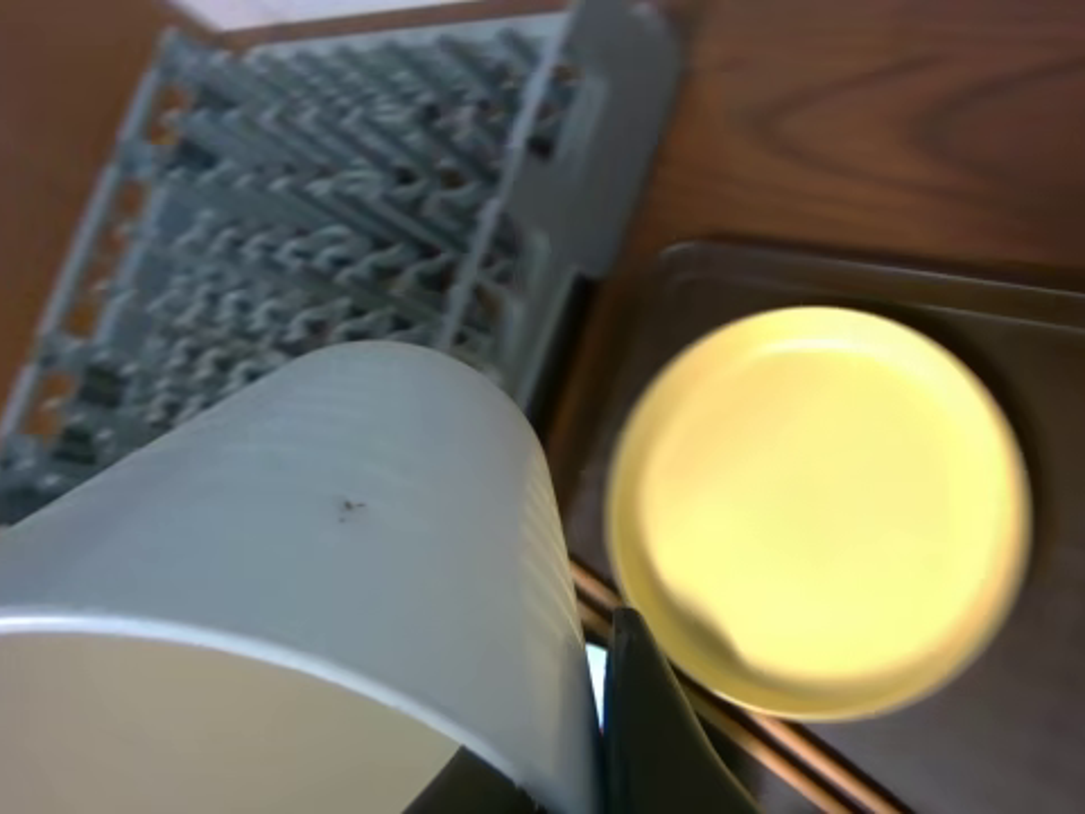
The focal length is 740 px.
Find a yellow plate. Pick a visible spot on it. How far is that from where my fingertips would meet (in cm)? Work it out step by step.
Where the fingertips would meet: pixel (577, 673), depth ≈ 9.5 cm
Yellow plate: pixel (819, 496), depth ≈ 34.3 cm
Ahead = object depth - fingertip depth = 34.3 - 9.5 = 24.8 cm
Right of the fingertips ≈ 11.3 cm
Down from the fingertips ≈ 0.9 cm
Total distance = √(ahead² + right² + down²) = √(24.8² + 11.3² + 0.9²) = 27.3 cm
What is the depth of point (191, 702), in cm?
10.6
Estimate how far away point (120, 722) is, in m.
0.10
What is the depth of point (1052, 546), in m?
0.29
